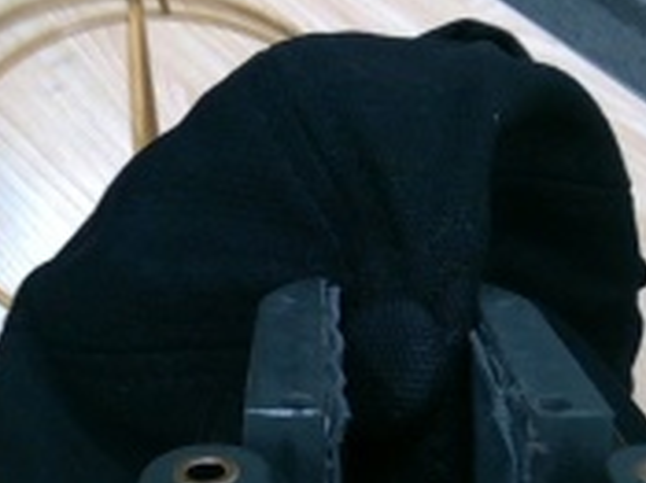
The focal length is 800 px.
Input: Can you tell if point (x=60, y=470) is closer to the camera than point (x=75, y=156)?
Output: Yep
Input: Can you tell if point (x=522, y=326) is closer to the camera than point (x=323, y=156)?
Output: Yep
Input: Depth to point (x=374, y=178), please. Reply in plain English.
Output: The depth at point (x=374, y=178) is 0.12 m.
